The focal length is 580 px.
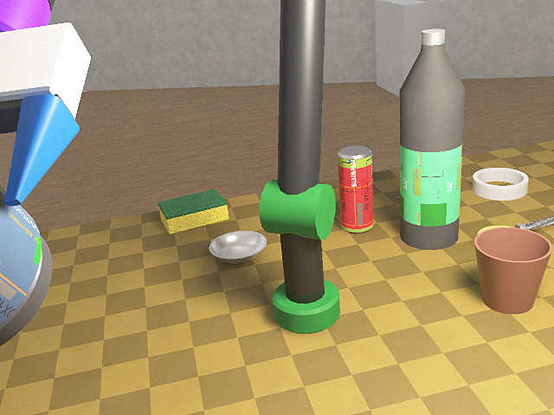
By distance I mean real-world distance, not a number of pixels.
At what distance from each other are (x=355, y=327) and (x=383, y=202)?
0.362 m

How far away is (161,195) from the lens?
2781 mm

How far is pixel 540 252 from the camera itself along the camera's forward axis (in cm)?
71.5

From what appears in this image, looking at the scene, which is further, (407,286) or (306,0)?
(407,286)

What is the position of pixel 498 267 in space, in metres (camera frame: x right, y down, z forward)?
(0.259, 0.071, 0.681)

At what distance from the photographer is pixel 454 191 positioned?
83.7 centimetres

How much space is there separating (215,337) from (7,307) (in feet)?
1.543

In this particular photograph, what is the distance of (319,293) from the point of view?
0.715m

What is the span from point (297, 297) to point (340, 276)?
0.133 meters

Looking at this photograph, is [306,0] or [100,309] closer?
[306,0]

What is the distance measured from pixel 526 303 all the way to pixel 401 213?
23.9cm

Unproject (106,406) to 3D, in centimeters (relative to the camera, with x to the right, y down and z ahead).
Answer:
(-18.6, 21.7, 63.2)

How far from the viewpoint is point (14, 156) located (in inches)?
10.65

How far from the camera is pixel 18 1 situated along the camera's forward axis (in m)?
0.330

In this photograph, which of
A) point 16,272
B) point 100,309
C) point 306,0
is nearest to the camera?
point 16,272

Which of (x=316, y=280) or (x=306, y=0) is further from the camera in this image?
(x=316, y=280)

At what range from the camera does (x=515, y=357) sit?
25.29 inches

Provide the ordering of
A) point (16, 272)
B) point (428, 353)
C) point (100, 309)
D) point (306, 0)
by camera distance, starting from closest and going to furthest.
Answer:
1. point (16, 272)
2. point (306, 0)
3. point (428, 353)
4. point (100, 309)

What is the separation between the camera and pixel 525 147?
3.961 ft

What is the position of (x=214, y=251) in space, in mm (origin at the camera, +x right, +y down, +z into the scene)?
(-97, 68, 898)

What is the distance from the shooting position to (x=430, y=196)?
83.1 cm

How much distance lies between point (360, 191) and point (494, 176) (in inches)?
12.54

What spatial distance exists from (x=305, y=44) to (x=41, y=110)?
0.395 metres
